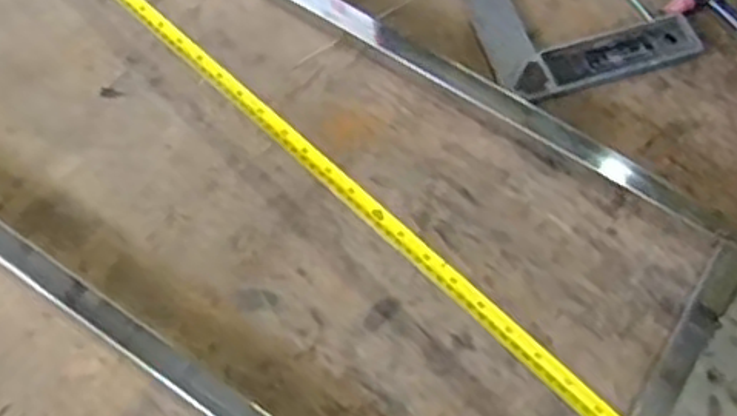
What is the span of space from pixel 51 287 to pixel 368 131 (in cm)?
29.8

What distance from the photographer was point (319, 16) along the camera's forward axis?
2.702 feet

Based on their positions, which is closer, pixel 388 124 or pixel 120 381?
pixel 120 381

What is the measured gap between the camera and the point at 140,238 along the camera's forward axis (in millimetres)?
747

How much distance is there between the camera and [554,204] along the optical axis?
0.772 metres

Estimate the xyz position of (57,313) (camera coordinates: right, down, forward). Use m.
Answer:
(-0.249, 0.084, 0.708)

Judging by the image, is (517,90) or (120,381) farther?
(517,90)

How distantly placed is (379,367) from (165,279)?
190mm

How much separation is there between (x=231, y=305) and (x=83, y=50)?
0.949 ft

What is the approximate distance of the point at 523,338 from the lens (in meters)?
0.617

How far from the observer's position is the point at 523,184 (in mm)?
778

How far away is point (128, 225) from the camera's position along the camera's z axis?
751mm

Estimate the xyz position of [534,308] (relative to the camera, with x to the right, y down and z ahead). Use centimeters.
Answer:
(13.5, 8.2, 73.6)

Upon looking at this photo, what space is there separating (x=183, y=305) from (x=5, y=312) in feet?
0.468

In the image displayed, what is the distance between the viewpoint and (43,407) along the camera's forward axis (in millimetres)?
690

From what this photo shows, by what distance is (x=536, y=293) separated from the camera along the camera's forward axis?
2.429 feet

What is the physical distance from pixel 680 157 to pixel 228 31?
0.429 meters

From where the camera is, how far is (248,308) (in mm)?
726

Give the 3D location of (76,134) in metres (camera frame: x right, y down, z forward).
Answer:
(-0.261, -0.065, 0.777)

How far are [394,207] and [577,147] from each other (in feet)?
0.547

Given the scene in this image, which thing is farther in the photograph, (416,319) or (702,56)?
(702,56)
